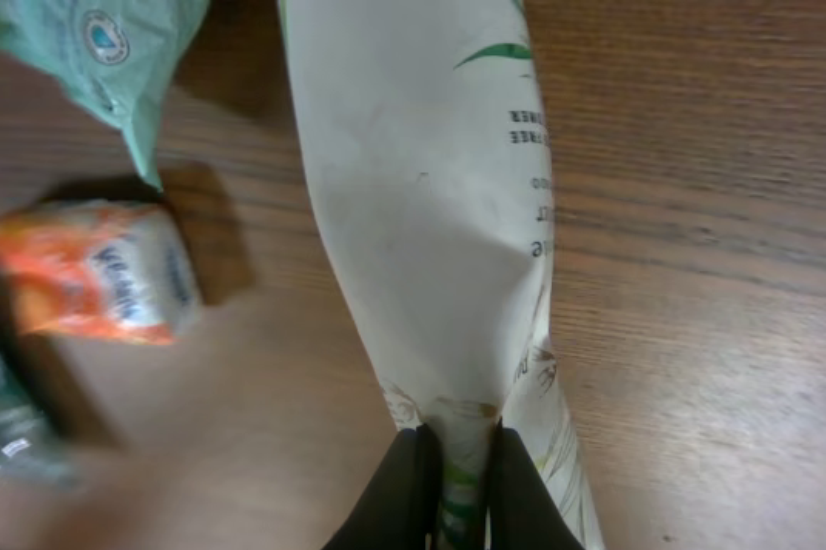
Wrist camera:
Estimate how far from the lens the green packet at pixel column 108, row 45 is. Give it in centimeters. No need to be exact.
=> Its depth is about 15 centimeters.
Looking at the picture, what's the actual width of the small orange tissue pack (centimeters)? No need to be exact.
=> That'd be about 8 centimeters.
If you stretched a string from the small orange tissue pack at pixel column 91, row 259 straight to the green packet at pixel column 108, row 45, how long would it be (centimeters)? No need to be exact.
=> ~8 centimeters
